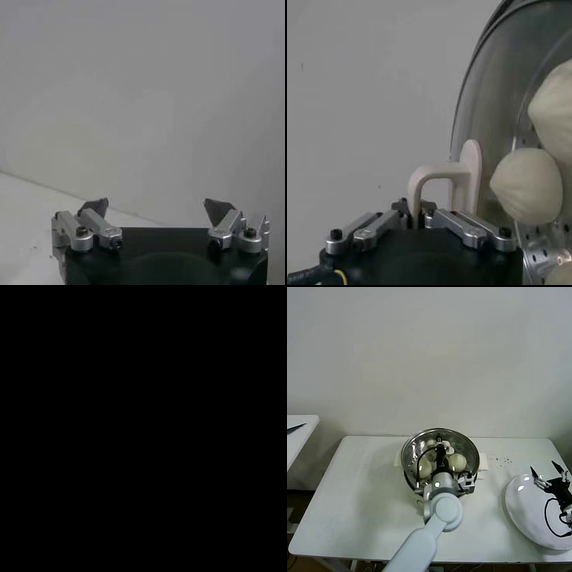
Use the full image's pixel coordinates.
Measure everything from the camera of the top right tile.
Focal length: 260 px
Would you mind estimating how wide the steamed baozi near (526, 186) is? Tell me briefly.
My estimate is 66 mm.
